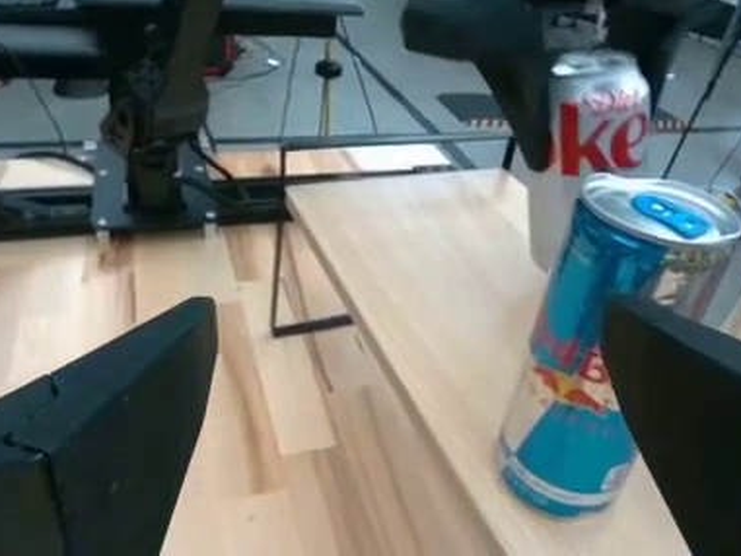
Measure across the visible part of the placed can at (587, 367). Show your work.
Actual size ≈ 13.9 cm
Opposite edges: (525, 500), (674, 184)
Size in pixels = sqrt((674 - 525)^2 + (500 - 184)^2) = 349 px
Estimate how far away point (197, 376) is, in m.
0.096
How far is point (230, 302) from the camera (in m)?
0.582
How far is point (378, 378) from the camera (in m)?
0.519
